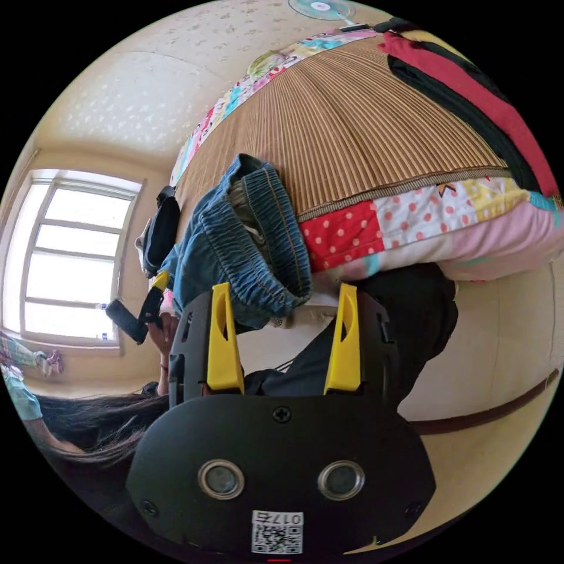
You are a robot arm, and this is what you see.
**Question:** Who's closer to the camera, point (379, 228) or point (239, 232)? Use a full sentence.
**Answer:** Between point (379, 228) and point (239, 232), the one closer to the camera is point (379, 228).

**Question:** Would point (177, 156) be farther from the viewpoint than point (268, 151)?
**Answer:** Yes.

**Question:** Depth to point (289, 199), please. Use a full sentence.
**Answer:** The range from the camera to point (289, 199) is 0.222 metres.

**Question:** Camera-to-point (138, 304) range? Use a full sentence.
**Answer:** The camera is separated from point (138, 304) by 1.275 metres.

